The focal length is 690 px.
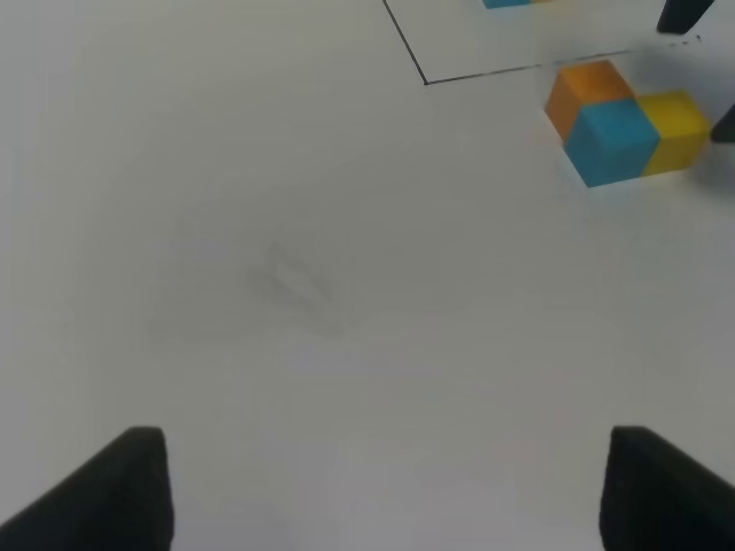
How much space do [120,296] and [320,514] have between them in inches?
6.71

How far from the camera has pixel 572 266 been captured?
432mm

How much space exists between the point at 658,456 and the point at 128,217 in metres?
0.386

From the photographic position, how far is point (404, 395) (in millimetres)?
377

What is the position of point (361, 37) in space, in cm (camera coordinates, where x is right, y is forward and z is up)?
(-1.0, 54.5, 18.9)

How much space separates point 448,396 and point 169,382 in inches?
5.89

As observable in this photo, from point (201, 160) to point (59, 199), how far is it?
9.1cm

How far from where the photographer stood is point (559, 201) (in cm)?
46.2

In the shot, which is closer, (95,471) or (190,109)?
(95,471)

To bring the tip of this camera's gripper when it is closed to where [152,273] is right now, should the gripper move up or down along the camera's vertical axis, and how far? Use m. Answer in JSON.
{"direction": "up", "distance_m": 0.034}

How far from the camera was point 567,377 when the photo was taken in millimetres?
389

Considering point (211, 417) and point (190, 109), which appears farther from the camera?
point (190, 109)

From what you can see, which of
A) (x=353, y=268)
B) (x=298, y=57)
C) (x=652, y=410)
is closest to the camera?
(x=652, y=410)

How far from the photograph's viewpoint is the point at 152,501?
0.112 meters

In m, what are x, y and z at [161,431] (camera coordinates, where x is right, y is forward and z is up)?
(-0.108, 0.358, -0.077)

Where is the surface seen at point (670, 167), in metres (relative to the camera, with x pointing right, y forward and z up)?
(0.201, 0.477, 0.077)

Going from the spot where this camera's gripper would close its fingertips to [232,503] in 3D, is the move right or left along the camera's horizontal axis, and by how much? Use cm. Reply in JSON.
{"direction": "left", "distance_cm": 7.2}

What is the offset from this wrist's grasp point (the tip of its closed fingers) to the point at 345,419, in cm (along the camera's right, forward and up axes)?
(-1.9, 24.3, -4.4)

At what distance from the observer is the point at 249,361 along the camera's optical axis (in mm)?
383

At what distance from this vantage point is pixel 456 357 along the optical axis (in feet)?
1.286

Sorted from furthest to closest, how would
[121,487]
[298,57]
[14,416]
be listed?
[298,57] → [14,416] → [121,487]

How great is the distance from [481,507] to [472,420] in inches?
1.79

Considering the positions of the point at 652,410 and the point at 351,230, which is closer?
the point at 652,410

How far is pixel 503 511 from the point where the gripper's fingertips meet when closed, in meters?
0.244

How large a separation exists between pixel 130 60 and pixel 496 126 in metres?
0.271

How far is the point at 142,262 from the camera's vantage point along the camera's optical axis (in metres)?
0.416

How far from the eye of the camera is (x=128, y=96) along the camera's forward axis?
1.618 ft
